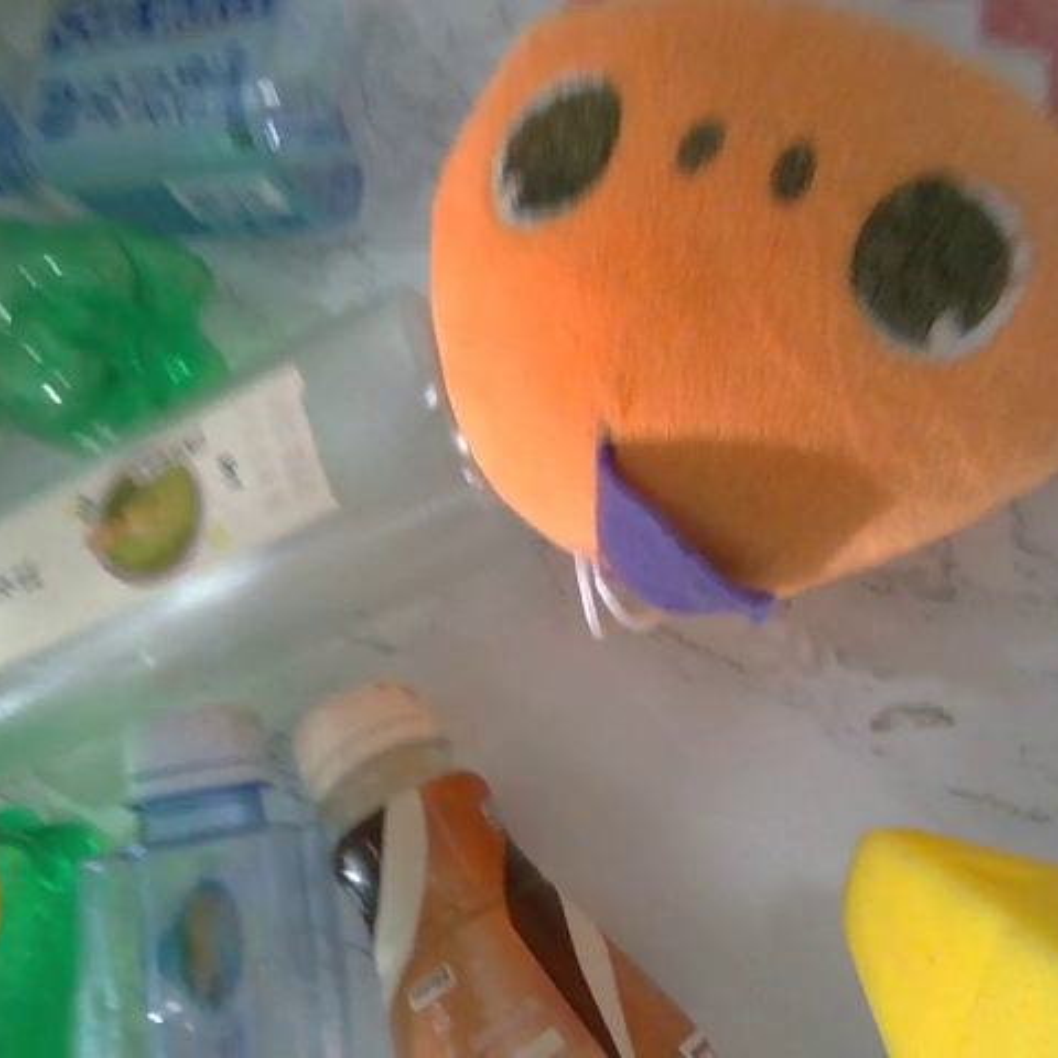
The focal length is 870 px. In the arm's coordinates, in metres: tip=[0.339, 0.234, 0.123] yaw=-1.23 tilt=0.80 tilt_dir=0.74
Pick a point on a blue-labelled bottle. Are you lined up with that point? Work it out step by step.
Blue-labelled bottle: at (206, 937)
Where the gripper would land if it went straight down: (605, 834)
Gap right in the picture ≈ -0.073 m
Gap up in the picture ≈ -0.020 m
Picture right, in the arm's axes = (cos(yaw), sin(yaw)) = (cos(-1.23), sin(-1.23)) = (0.334, -0.942)
Picture up, in the arm's axes = (-sin(yaw), cos(yaw)) = (0.942, 0.334)
Move = gap right * picture right + gap up * picture up = -0.073 * (0.334, -0.942) + (-0.020) * (0.942, 0.334) = (-0.043, 0.062) m
Target = tip + move = (0.339, 0.234) + (-0.043, 0.062) = (0.296, 0.296) m
Length of the move = sqrt((-0.043)^2 + 0.062^2) = 0.075 m
Lined up (within 0.02 m)? 0.075 >= 0.02, so no
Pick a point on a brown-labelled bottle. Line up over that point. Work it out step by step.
Brown-labelled bottle: at (470, 948)
Where the gripper would land if it went straight down: (605, 834)
Gap right in the picture ≈ -0.017 m
Gap up in the picture ≈ -0.018 m
Picture right, in the arm's axes = (cos(yaw), sin(yaw)) = (cos(-1.23), sin(-1.23)) = (0.334, -0.942)
Picture up, in the arm's axes = (-sin(yaw), cos(yaw)) = (0.942, 0.334)
Move = gap right * picture right + gap up * picture up = -0.017 * (0.334, -0.942) + (-0.018) * (0.942, 0.334) = (-0.023, 0.010) m
Target = tip + move = (0.339, 0.234) + (-0.023, 0.010) = (0.316, 0.244) m
Length of the move = sqrt((-0.023)^2 + 0.010^2) = 0.025 m
Already lined up (within 0.02 m)? 0.025 >= 0.02, so no
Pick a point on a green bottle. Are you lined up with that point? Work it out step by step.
Green bottle: at (18, 331)
Where the gripper would land if it went straight down: (605, 834)
Gap right in the picture ≈ -0.129 m
Gap up in the picture ≈ 0.119 m
Picture right, in the arm's axes = (cos(yaw), sin(yaw)) = (cos(-1.23), sin(-1.23)) = (0.334, -0.942)
Picture up, in the arm's axes = (-sin(yaw), cos(yaw)) = (0.942, 0.334)
Move = gap right * picture right + gap up * picture up = -0.129 * (0.334, -0.942) + 0.119 * (0.942, 0.334) = (0.069, 0.161) m
Target = tip + move = (0.339, 0.234) + (0.069, 0.161) = (0.408, 0.395) m
Length of the move = sqrt(0.069^2 + 0.161^2) = 0.175 m
Lined up (within 0.02 m)? 0.175 >= 0.02, so no
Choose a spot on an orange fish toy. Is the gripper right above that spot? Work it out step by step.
Orange fish toy: at (768, 309)
Where the gripper would land if it went straight down: (605, 834)
Gap right in the picture ≈ 0.042 m
Gap up in the picture ≈ 0.069 m
Picture right, in the arm's axes = (cos(yaw), sin(yaw)) = (cos(-1.23), sin(-1.23)) = (0.334, -0.942)
Picture up, in the arm's axes = (-sin(yaw), cos(yaw)) = (0.942, 0.334)
Move = gap right * picture right + gap up * picture up = 0.042 * (0.334, -0.942) + 0.069 * (0.942, 0.334) = (0.079, -0.017) m
Target = tip + move = (0.339, 0.234) + (0.079, -0.017) = (0.418, 0.217) m
Length of the move = sqrt(0.079^2 + (-0.017)^2) = 0.081 m
Lined up (within 0.02 m)? 0.081 >= 0.02, so no
